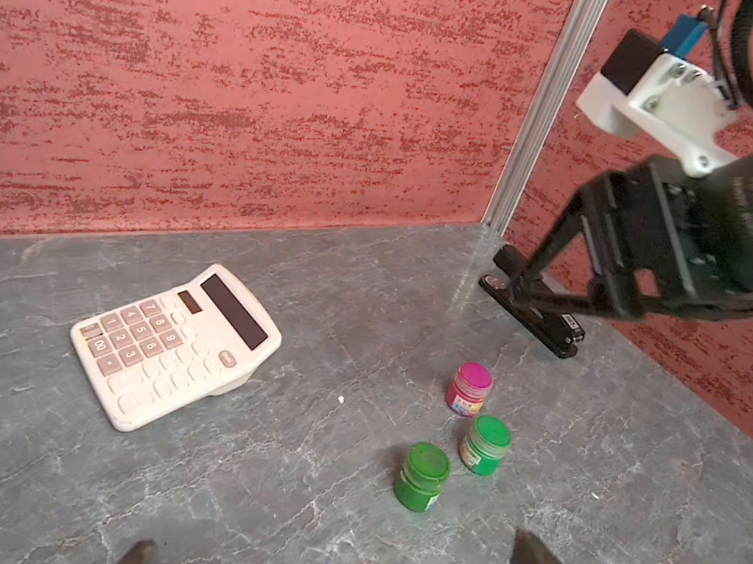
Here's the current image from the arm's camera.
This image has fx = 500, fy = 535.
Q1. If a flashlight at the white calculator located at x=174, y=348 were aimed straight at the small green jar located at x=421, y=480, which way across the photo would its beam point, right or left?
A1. right

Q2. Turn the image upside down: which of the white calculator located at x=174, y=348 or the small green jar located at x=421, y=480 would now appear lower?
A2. the white calculator

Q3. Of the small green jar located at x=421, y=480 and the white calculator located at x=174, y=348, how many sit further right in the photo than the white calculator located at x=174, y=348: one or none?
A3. one

